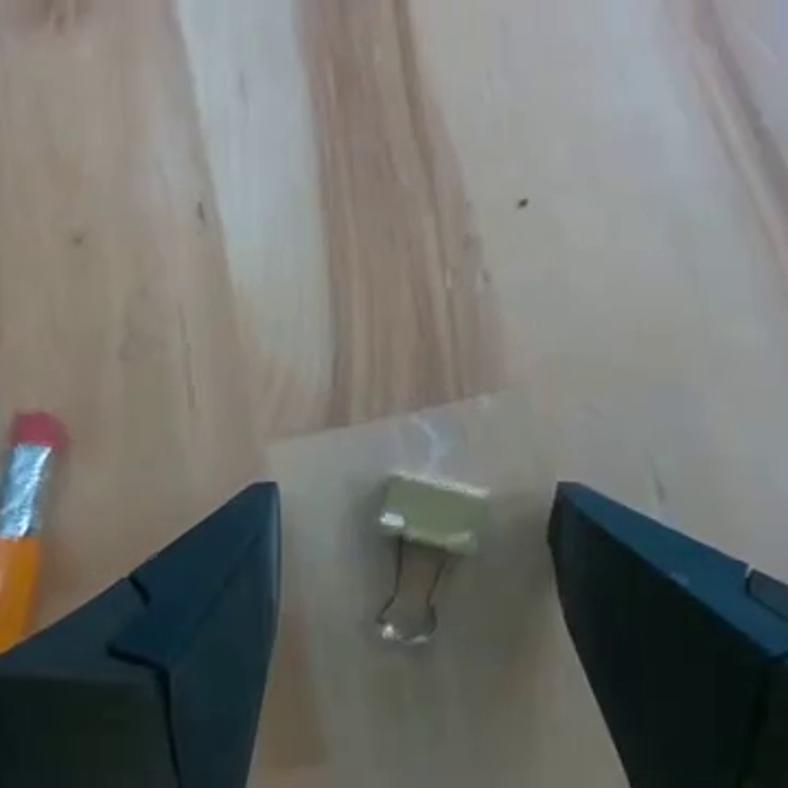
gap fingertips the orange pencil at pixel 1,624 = 7 cm
